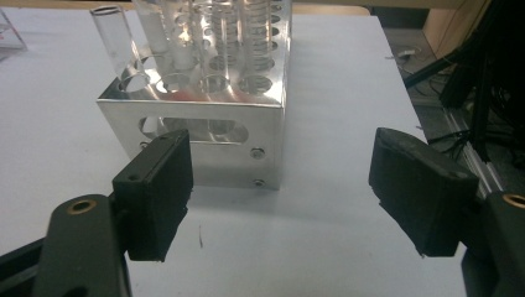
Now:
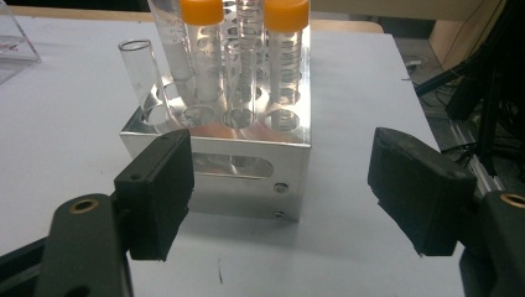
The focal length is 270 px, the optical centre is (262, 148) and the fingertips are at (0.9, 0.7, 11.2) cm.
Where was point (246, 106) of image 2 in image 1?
[220, 73]
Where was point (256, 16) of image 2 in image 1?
out of view
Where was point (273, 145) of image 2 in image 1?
[245, 106]
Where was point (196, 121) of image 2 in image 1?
[171, 88]
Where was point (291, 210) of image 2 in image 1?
[270, 178]
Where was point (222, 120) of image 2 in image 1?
[197, 86]
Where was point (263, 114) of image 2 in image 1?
[237, 79]
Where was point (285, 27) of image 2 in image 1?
out of view
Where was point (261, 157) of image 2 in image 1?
[235, 120]
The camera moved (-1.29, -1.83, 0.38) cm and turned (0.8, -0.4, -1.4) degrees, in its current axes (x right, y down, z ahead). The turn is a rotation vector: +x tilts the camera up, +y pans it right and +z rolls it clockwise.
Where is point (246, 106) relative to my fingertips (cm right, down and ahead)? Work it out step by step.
Same point in image 1: (220, 73)
Lens distortion: small
Corrected for the turn = (220, 73) rotated by (-0.8, 0.4, 1.4) degrees = (224, 76)
Shift in y = 76 - 106 = -30 px
Pixels from centre = 76 - 148 = -72 px
Depth = (focal length · move down - pixels from centre · move ahead) / shift = (270 · (-1.83) - (-72) · 0.38) / (-30) = (-494.1 - (-27.36)) / (-30) = -466.74 / (-30) = 15.6 cm
Right of the camera = (x - centre x) · depth / focal length = (246 - 262) · 15.6 / 270 = -0.9 cm
Down from the camera = (y - centre y) · depth / focal length = (106 - 148) · 15.6 / 270 = -2.4 cm
From the fingertips = (right, down, depth) - fingertips = (-0.9, -2.4, 15.6) - (0.9, 0.7, 11.2) = (-1.8, -3.1, 4.4) cm
Is that point where the fingertips would close? no
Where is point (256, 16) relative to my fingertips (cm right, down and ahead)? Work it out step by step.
Same point in image 1: out of view, so can't triangulate
Depth ≈ 14.4 cm
Right of the camera = (x - centre x) · depth / focal length = (256 - 262) · 14.4 / 270 = -0.3 cm
Down from the camera = (y - centre y) · depth / focal length = (16 - 148) · 14.4 / 270 = -7.0 cm
From the fingertips = (right, down, depth) - fingertips = (-0.3, -7.0, 14.4) - (0.9, 0.7, 11.2) = (-1.2, -7.7, 3.2) cm
Is that point where the fingertips would close? no
